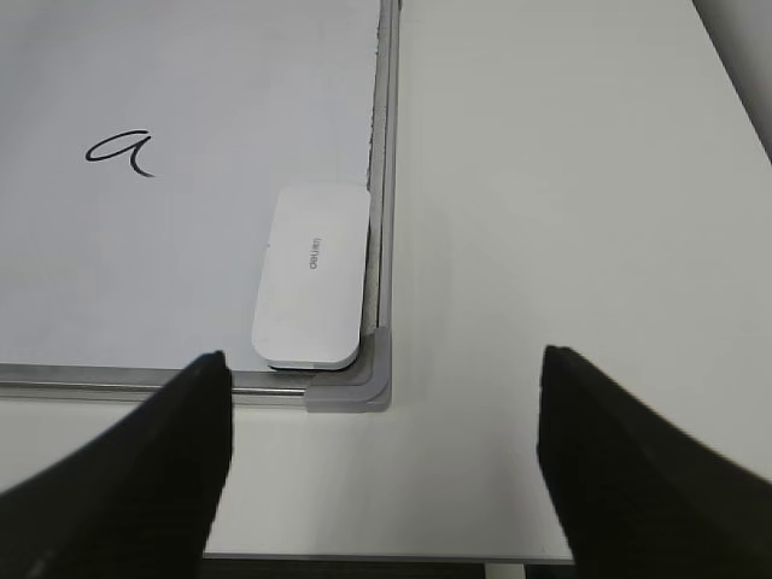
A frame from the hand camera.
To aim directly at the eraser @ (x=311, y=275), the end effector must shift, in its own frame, down.
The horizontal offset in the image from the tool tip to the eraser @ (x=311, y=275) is 4.0 centimeters to the left.
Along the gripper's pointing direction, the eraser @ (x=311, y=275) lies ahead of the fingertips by 22.9 centimeters.
